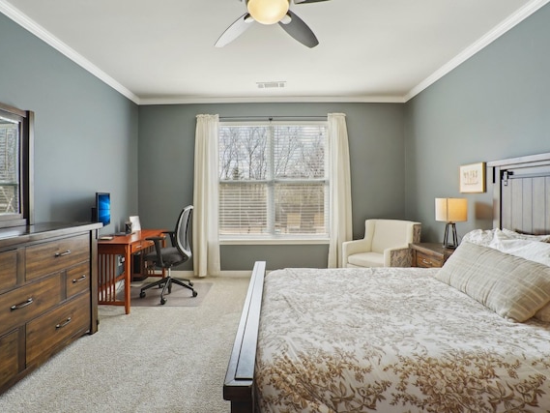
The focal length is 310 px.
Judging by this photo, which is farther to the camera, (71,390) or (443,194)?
(443,194)

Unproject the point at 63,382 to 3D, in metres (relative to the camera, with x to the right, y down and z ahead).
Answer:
(-1.43, 1.19, 2.06)

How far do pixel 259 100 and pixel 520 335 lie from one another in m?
4.18

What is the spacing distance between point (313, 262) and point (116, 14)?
12.6 feet

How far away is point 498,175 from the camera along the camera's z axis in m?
2.76

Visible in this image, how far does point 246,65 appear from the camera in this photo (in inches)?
139

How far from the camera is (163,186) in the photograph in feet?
15.7

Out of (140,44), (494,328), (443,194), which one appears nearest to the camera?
(494,328)

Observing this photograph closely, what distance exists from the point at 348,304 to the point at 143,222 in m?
3.89

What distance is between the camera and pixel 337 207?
15.2 ft

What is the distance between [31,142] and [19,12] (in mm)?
1040

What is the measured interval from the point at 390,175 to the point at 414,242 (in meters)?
1.28

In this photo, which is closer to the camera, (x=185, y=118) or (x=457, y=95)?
(x=457, y=95)

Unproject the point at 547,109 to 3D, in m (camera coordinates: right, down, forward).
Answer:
(2.08, -0.74, 2.37)

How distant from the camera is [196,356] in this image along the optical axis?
2.41 metres

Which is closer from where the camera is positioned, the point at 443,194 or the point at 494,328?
the point at 494,328

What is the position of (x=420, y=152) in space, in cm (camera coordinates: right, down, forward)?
(205, -76, 434)

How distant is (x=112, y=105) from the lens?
4.03 meters

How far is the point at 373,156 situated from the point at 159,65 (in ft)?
10.6

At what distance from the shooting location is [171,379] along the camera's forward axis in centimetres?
210

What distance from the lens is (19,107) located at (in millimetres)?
2556

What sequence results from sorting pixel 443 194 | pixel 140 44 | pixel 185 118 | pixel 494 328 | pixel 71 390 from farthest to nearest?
pixel 185 118 → pixel 443 194 → pixel 140 44 → pixel 71 390 → pixel 494 328

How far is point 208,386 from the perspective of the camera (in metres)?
2.03
